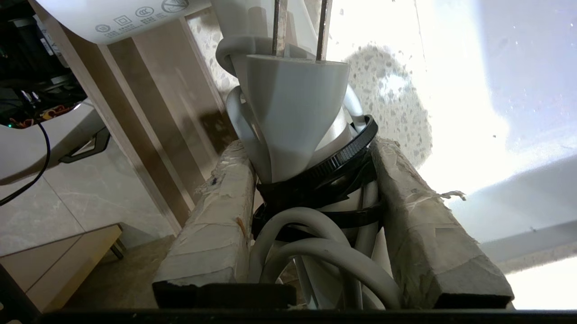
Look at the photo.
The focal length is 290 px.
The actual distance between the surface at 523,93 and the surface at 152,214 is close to 1288 millimeters.
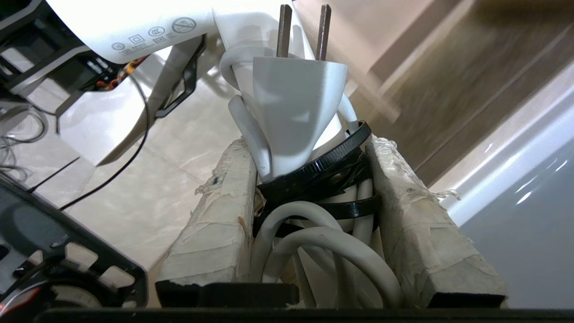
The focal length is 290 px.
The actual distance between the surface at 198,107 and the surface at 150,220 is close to 600 millimeters.
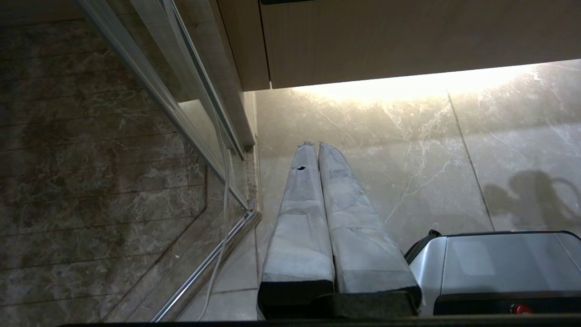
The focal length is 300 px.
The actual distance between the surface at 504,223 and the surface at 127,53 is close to 856 millimeters.
